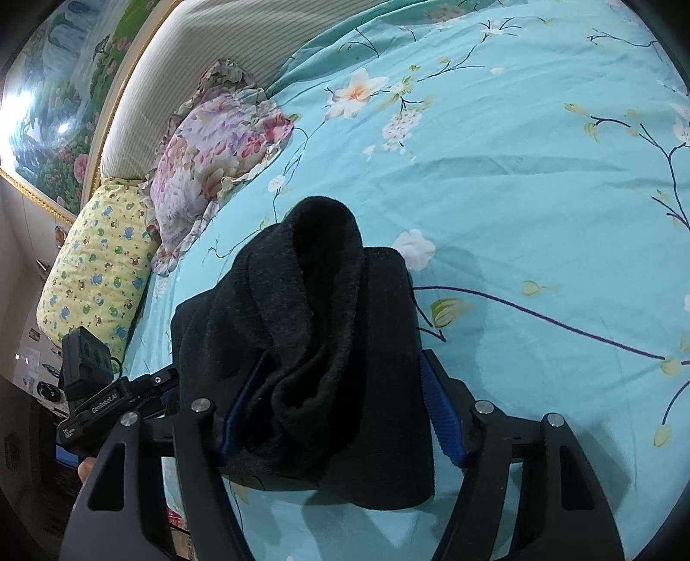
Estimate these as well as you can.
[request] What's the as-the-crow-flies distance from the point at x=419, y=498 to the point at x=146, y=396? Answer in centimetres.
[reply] About 19.9 cm
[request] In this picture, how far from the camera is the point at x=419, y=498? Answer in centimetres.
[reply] About 7.7 cm
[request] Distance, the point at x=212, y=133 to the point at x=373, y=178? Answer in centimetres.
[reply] About 38.0 cm
